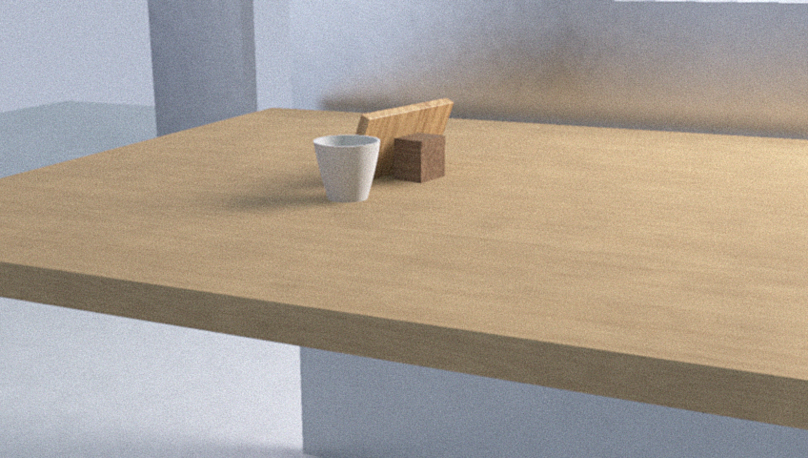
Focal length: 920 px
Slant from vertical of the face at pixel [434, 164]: 0 deg
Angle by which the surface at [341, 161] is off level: 79 deg
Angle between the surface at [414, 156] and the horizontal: 90 deg
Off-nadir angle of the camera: 74 deg
